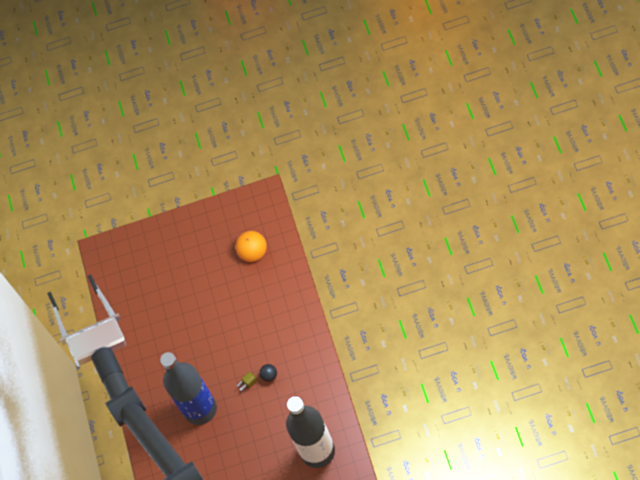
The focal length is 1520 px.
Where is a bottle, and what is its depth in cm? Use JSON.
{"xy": [188, 390], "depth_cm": 317.5}
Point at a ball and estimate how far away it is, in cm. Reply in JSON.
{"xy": [268, 372], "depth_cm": 333.3}
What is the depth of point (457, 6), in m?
4.51
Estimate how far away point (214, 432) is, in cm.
333.2
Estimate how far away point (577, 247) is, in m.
4.11
